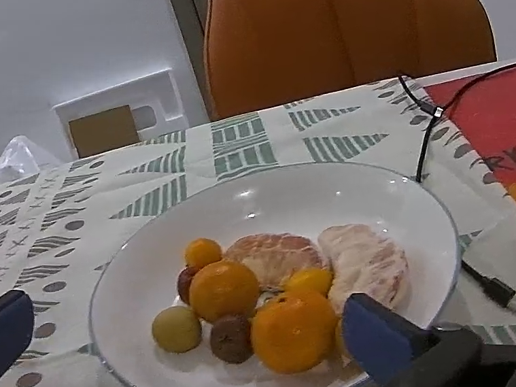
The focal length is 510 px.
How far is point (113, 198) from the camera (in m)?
0.486
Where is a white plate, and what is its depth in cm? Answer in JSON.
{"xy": [304, 200], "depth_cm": 33.5}
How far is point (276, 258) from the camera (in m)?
0.296
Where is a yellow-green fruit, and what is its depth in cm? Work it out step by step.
Location: (176, 328)
Opposite edges: (151, 329), (201, 329)
Size in pixels = 201 - 151 = 50 px
Real size ≈ 2.7 cm
Distance from the camera = focal length × real size / size in pixels = 510 × 2.7 / 50 = 27.5 cm
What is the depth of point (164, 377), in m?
0.243
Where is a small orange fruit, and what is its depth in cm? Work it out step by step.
Location: (225, 289)
Opposite edges: (189, 297), (258, 283)
Size in pixels = √((258 - 189)² + (297 - 283)²) = 70 px
Real size ≈ 3.8 cm
Distance from the camera = focal length × real size / size in pixels = 510 × 3.8 / 70 = 27.7 cm
